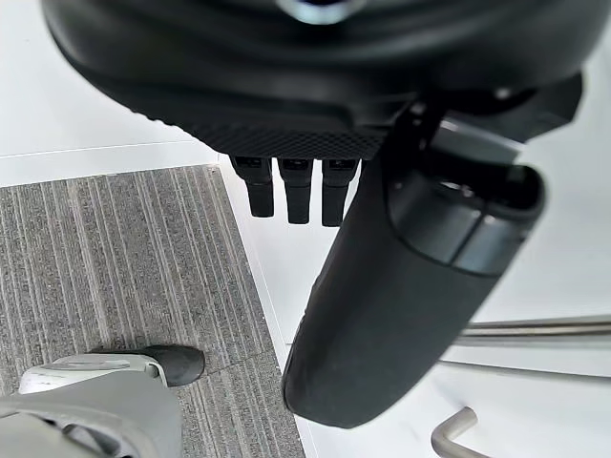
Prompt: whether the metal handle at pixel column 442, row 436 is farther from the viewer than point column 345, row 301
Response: Yes

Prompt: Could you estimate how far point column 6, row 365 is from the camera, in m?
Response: Approximately 0.451 m.

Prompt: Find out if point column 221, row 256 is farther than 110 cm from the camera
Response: No

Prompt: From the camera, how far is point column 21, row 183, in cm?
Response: Maybe 51.9 cm.

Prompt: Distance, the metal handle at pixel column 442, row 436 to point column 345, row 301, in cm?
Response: It comes to 15.6 cm.

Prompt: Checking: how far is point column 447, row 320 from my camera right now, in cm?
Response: 6.0 cm or so.

